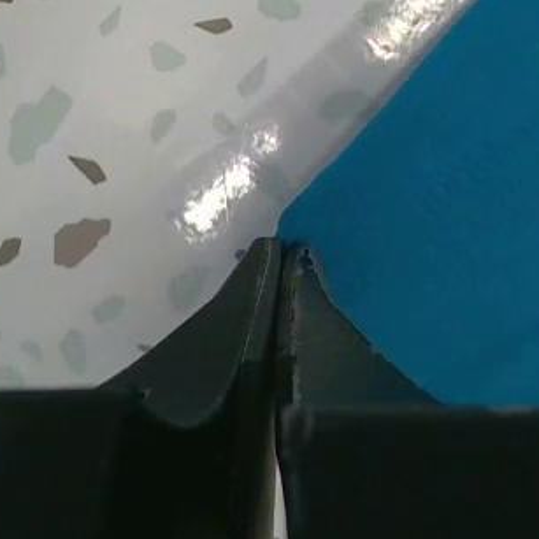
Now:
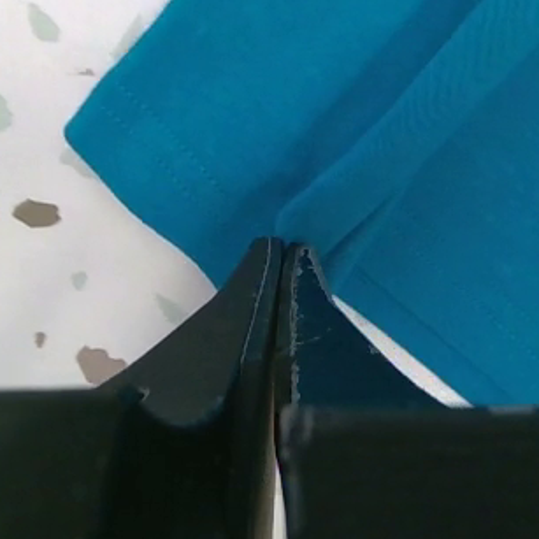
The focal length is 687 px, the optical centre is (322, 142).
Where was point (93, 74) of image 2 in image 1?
hidden
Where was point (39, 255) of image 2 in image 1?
out of view
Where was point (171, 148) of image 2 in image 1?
hidden
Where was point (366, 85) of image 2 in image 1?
out of view
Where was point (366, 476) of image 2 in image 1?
on the gripper
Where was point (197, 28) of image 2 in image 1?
out of view
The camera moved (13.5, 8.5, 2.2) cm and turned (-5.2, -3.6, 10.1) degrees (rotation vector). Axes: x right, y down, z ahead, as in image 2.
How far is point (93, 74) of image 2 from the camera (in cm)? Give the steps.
In image 1: hidden, so can't triangulate
Depth ≈ 19.1 cm
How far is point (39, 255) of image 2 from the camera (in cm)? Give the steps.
In image 1: out of view, so can't triangulate
Depth ≈ 20.1 cm
